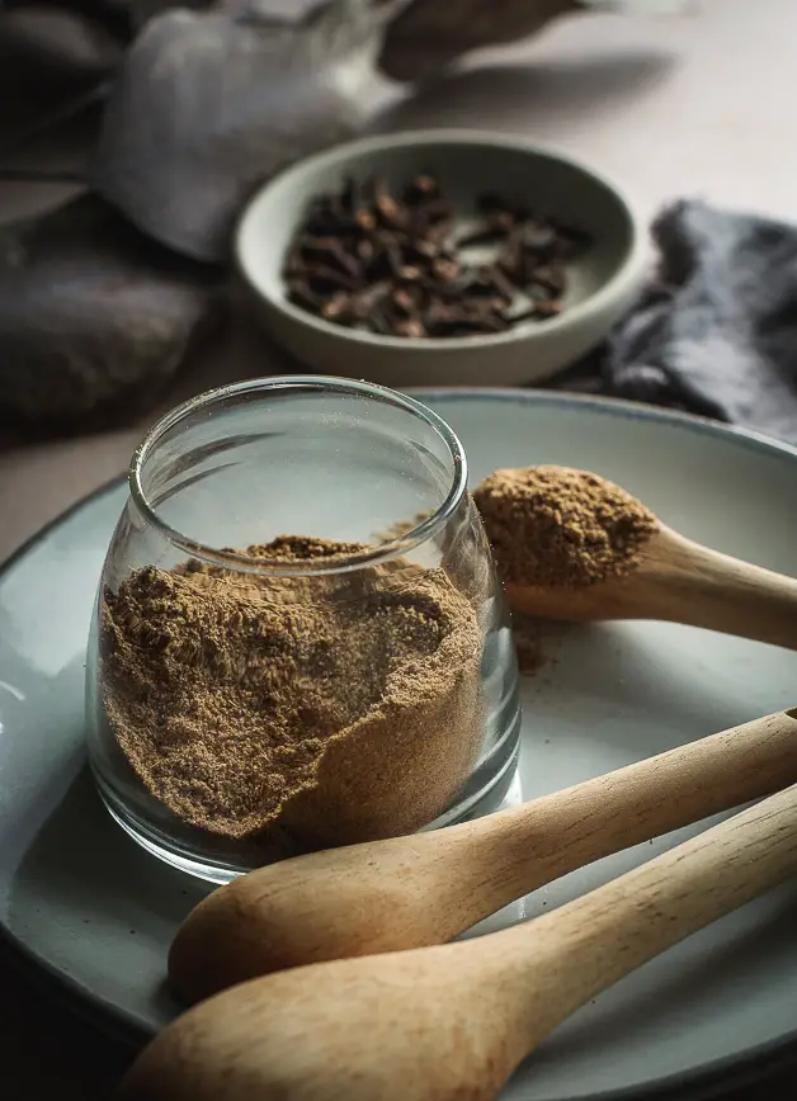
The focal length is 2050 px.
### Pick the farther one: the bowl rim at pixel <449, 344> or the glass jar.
the bowl rim

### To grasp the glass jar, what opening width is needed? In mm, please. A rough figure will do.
80mm

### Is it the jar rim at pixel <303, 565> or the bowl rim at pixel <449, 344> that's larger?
the bowl rim

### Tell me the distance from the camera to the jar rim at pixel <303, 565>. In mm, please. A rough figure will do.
320mm

